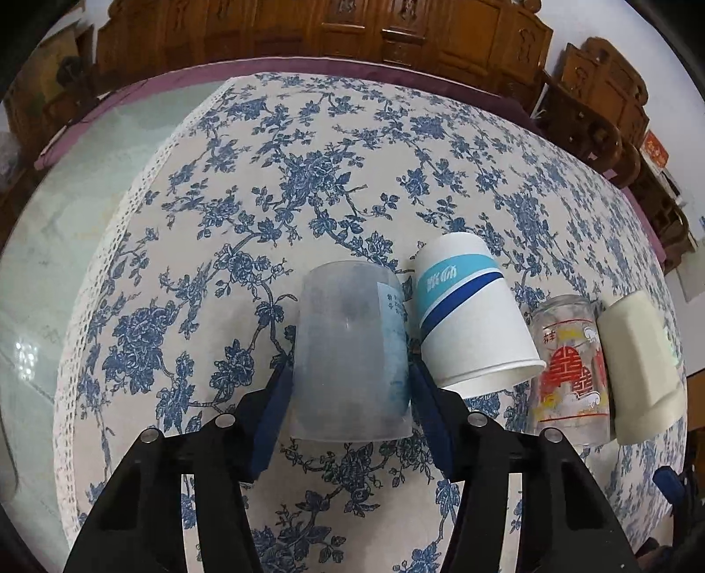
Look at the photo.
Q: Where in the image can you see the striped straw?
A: Striped straw not found
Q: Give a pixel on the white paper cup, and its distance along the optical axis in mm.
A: (471, 317), 120 mm
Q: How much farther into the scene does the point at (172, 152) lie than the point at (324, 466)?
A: 92 mm
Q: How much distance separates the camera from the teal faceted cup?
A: Not in view
